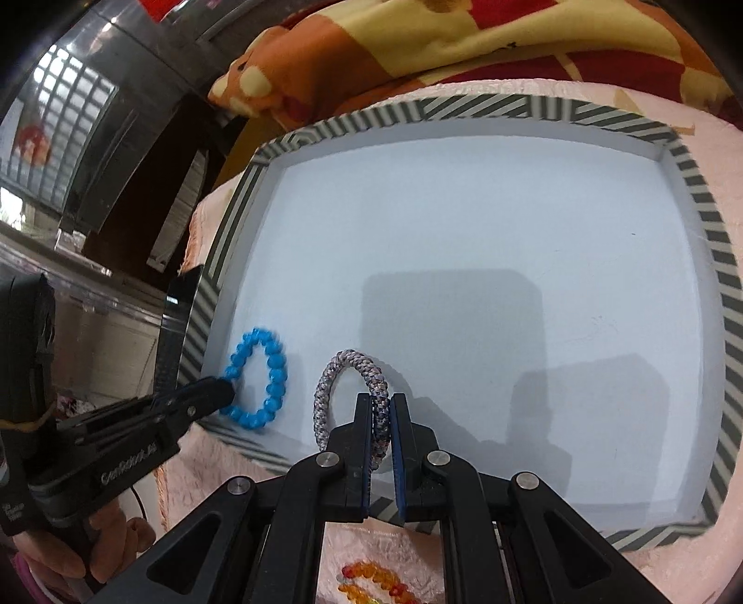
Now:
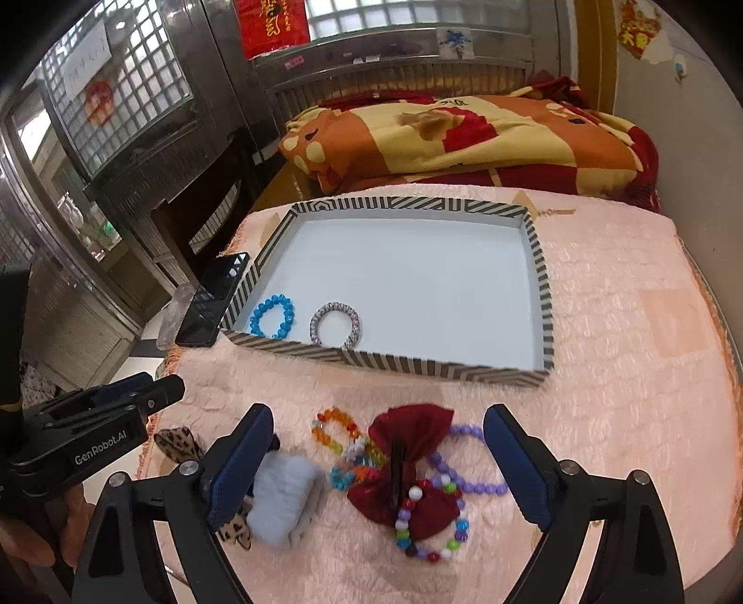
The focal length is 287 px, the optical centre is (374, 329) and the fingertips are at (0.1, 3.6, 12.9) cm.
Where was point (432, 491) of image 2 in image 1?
out of view
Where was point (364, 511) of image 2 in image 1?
out of view
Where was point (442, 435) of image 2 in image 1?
out of view
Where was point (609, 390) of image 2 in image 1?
out of view
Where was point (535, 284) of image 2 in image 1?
[712, 288]
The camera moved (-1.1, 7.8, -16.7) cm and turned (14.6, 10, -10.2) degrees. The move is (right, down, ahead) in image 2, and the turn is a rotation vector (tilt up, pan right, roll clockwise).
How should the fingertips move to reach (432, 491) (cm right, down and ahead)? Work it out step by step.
Match in image 1: out of view, so can't triangulate
Estimated depth: about 17.6 cm
Right of the camera: about 4.1 cm
Down from the camera: about 11.4 cm
From the fingertips = (right, down, depth) - fingertips = (4.1, 11.4, 17.6) - (0.1, 3.6, 12.9) = (4.0, 7.8, 4.7) cm
Between the fingers? no
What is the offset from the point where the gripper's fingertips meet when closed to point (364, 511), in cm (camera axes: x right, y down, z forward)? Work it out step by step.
Match in image 1: out of view, so can't triangulate
Estimated depth: about 18.4 cm
Right of the camera: about -0.8 cm
Down from the camera: about 13.7 cm
From the fingertips = (right, down, depth) - fingertips = (-0.8, 13.7, 18.4) - (0.1, 3.6, 12.9) = (-0.9, 10.1, 5.5) cm
Between the fingers? no
